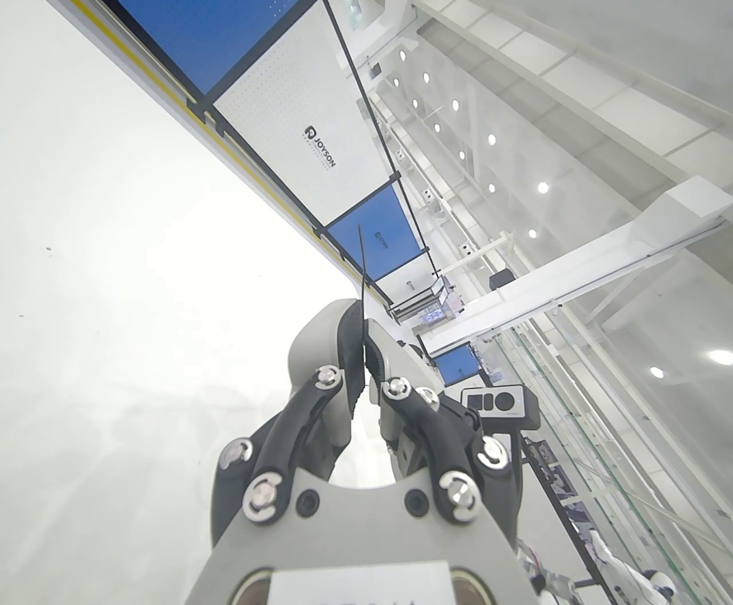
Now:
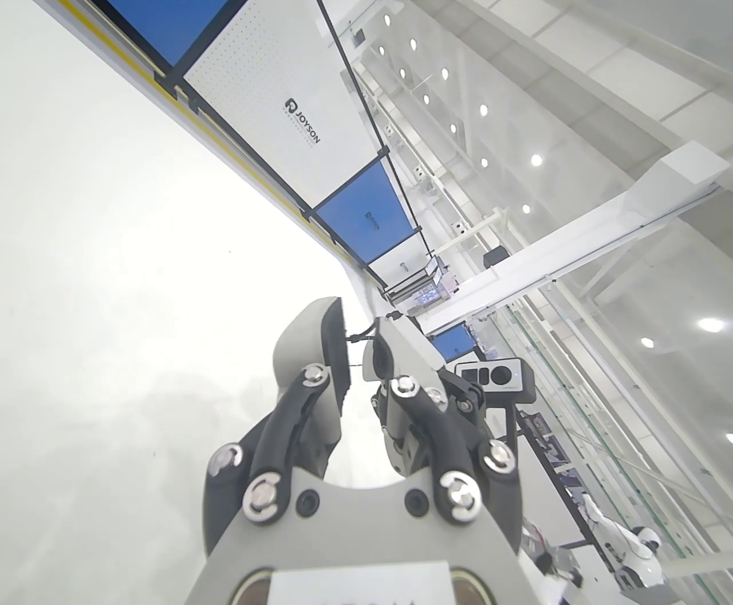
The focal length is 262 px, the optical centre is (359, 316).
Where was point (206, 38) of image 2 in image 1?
[235, 68]
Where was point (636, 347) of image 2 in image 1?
[645, 376]
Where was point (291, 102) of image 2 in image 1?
[310, 129]
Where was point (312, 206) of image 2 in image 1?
[324, 224]
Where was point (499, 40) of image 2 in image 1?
[508, 75]
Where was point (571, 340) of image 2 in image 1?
[578, 365]
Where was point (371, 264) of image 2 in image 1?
[378, 282]
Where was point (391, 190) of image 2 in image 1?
[401, 211]
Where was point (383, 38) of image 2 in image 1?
[398, 71]
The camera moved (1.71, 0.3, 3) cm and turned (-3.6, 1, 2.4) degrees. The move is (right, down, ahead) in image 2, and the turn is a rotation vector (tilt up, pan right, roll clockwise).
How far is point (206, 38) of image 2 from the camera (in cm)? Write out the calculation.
In image 1: (235, 68)
Lens distortion: too large to triangulate
Depth ~ 144.6 cm
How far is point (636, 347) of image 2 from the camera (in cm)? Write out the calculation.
In image 1: (645, 376)
Lens distortion: too large to triangulate
Depth ~ 365.5 cm
